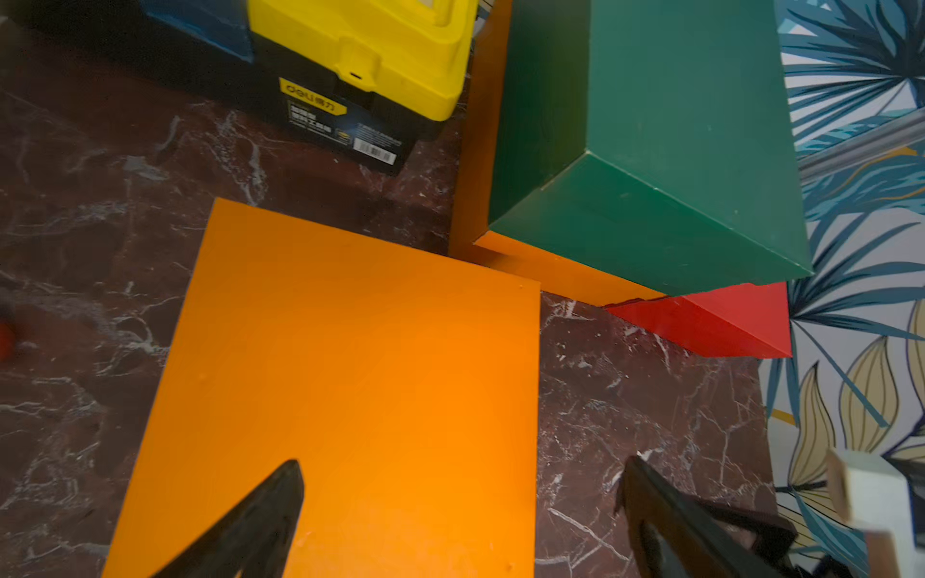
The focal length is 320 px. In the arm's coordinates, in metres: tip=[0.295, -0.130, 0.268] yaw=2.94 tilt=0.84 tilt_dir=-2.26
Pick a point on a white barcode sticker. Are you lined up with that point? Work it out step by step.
White barcode sticker: pixel (361, 145)
Where the gripper would land if lowered straight down: (365, 418)
Error right in the image ≈ -0.005 m
Error up in the image ≈ 0.238 m
Image right, in the arm's axes = (cos(yaw), sin(yaw)) = (cos(2.94), sin(2.94)) = (-0.980, 0.200)
Image up, in the arm's axes = (-sin(yaw), cos(yaw)) = (-0.200, -0.980)
Move = error right · image right + error up · image up = -0.005 · (-0.980, 0.200) + 0.238 · (-0.200, -0.980) = (-0.043, -0.234) m
Target = tip + move = (0.295, -0.130) + (-0.043, -0.234) = (0.252, -0.364) m
Length of the move = √((-0.043)² + (-0.234)²) = 0.238 m
Lined up (within 0.02 m)? 0.238 ≥ 0.02, so no
